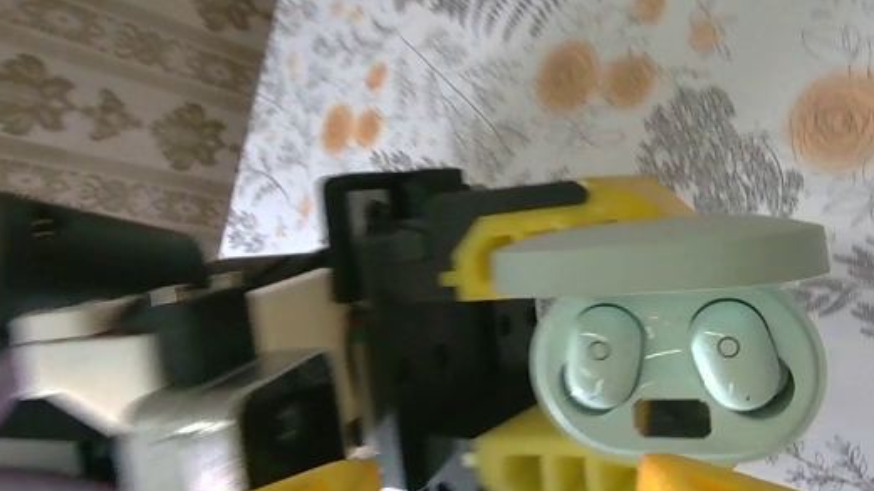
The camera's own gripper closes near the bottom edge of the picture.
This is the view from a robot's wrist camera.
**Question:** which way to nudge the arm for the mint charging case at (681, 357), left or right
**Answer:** To line up with the mint charging case at (681, 357), the gripper must shift right.

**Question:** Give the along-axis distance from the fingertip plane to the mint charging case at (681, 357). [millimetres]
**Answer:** The remaining forward travel before the fingers are even with the mint charging case at (681, 357) is 40 millimetres.

